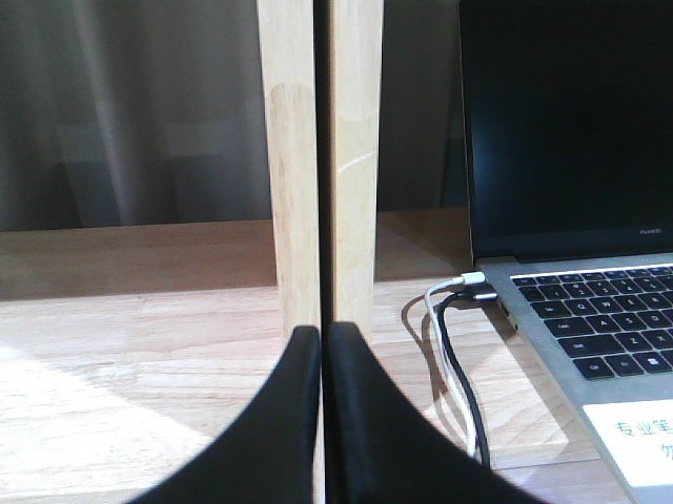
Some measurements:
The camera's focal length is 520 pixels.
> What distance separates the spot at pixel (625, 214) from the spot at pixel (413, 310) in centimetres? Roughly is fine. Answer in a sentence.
I'd say 20 centimetres.
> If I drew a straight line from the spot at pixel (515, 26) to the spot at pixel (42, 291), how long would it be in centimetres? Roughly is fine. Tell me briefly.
Best guess: 44 centimetres.
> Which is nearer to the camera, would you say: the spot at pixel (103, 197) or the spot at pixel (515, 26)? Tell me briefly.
The spot at pixel (515, 26), I think.
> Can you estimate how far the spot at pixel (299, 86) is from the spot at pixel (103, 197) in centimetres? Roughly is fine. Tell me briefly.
approx 51 centimetres
